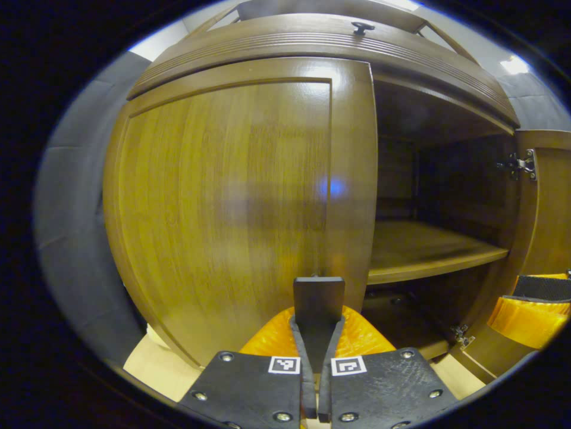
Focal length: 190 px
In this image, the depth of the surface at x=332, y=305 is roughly 95 millimetres.
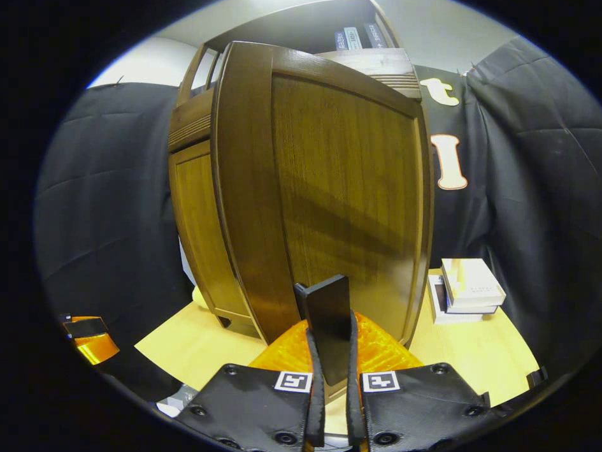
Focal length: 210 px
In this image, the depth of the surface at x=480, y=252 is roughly 792 millimetres.
